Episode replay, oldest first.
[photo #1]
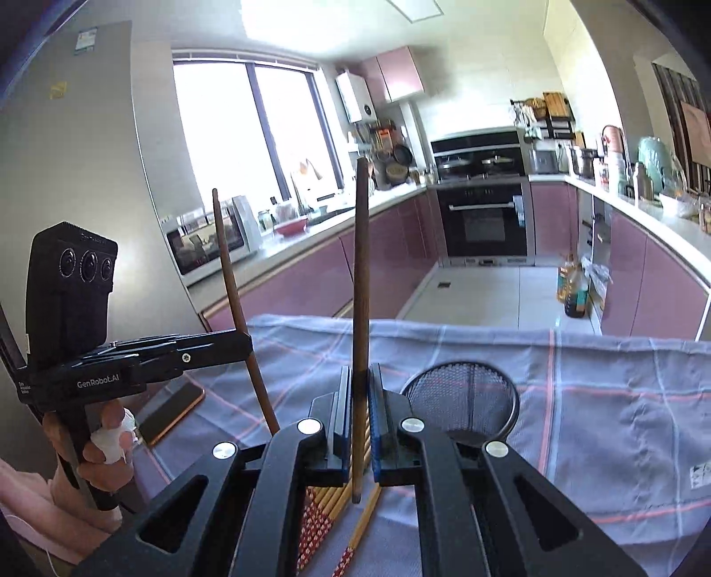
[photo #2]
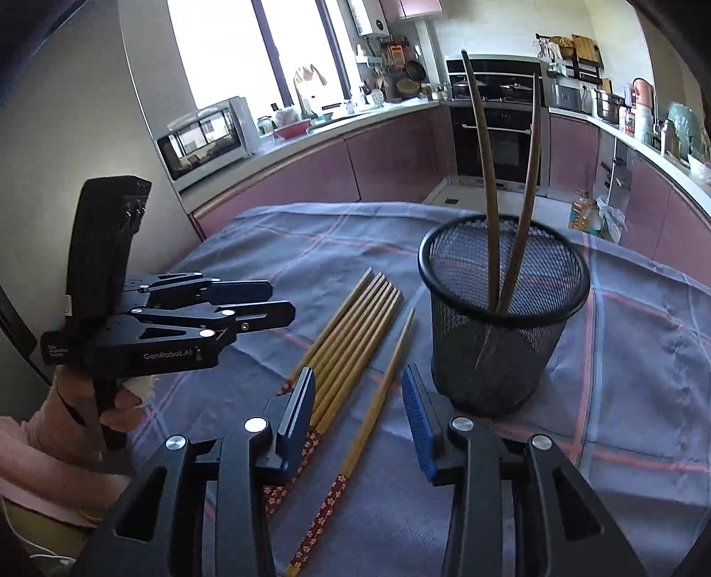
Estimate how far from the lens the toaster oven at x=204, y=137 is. 663 millimeters.
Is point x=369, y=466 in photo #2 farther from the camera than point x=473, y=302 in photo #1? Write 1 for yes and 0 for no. 0
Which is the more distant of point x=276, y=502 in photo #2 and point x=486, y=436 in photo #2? Point x=276, y=502 in photo #2.
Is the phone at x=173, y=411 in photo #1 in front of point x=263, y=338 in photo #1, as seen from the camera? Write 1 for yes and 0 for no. 1
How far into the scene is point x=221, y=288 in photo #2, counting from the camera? 192 millimeters.
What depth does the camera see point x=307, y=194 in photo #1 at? 1700 millimeters.
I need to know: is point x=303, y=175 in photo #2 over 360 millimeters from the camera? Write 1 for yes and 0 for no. 1
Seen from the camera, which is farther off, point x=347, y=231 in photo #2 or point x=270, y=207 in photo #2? Point x=270, y=207 in photo #2.
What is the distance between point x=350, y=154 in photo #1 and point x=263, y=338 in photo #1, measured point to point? 2146 millimeters.
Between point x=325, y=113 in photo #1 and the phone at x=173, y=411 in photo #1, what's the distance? 2509 millimeters.
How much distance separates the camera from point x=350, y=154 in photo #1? 2130 millimeters.
